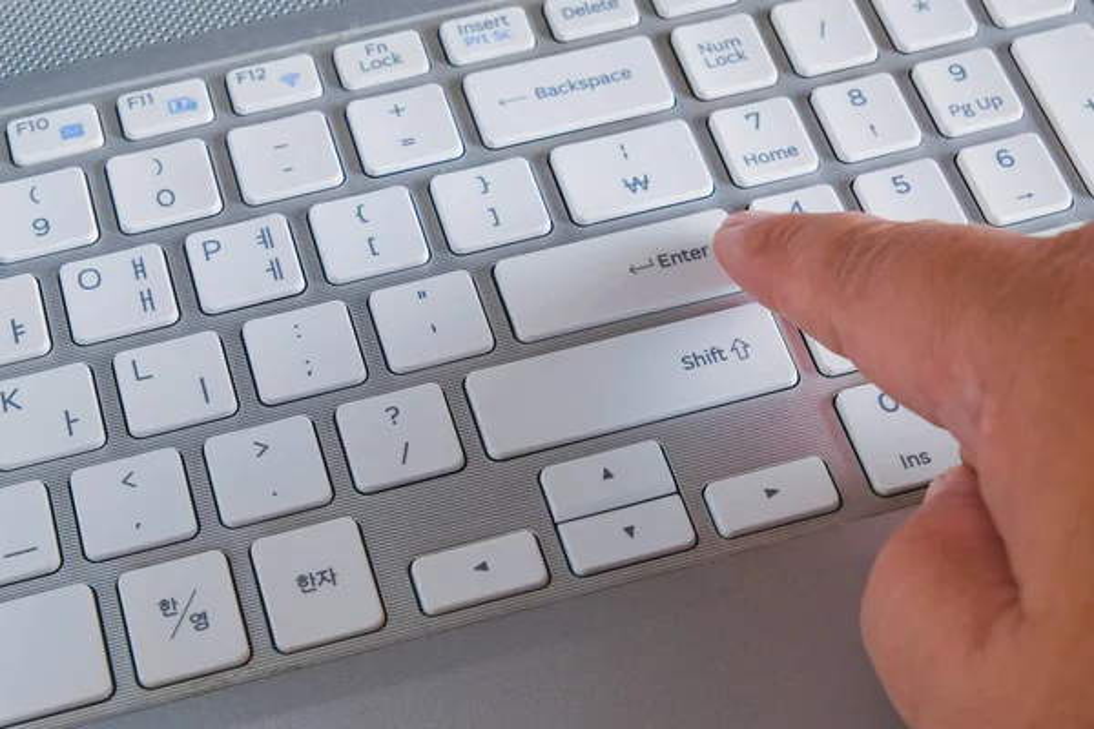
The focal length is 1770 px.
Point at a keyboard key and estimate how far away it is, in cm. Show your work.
Location: (619, 374)
Edge pixels: (476, 418), (783, 345)
Span in the image = sqrt((783 - 476)**2 + (418 - 345)**2) = 316 px
Physical span ~ 4.6 cm
Depth = focal length * physical span / span in the image = 1770 * 4.6 / 316 = 25.8 cm
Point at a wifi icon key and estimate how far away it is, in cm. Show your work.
Location: (274, 84)
Edge pixels: (228, 93), (318, 75)
Span in the image = sqrt((318 - 228)**2 + (93 - 75)**2) = 92 px
Physical span ~ 1.4 cm
Depth = focal length * physical span / span in the image = 1770 * 1.4 / 92 = 26.9 cm
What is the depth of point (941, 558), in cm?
23.2
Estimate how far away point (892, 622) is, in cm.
23.4
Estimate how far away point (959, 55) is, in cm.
28.3
